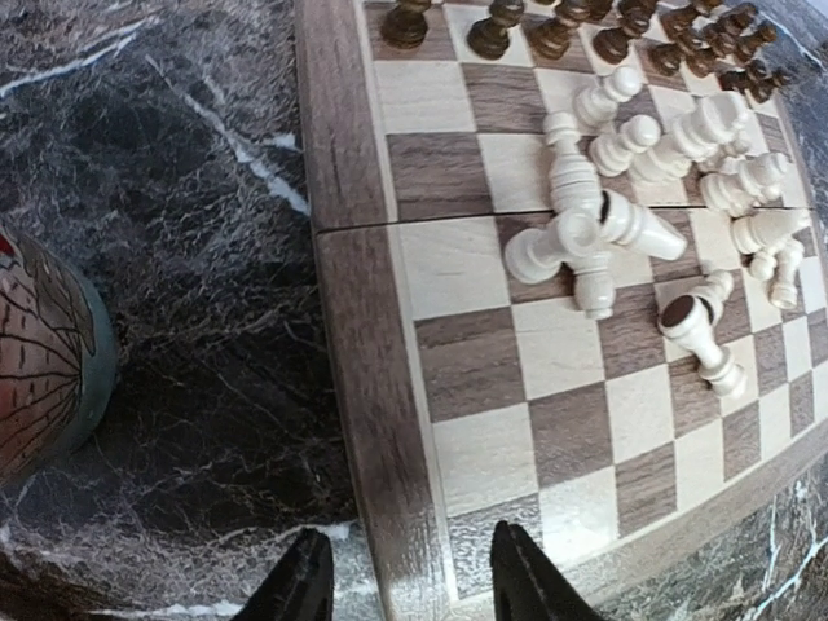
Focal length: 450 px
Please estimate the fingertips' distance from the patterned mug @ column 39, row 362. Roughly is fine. 10 cm
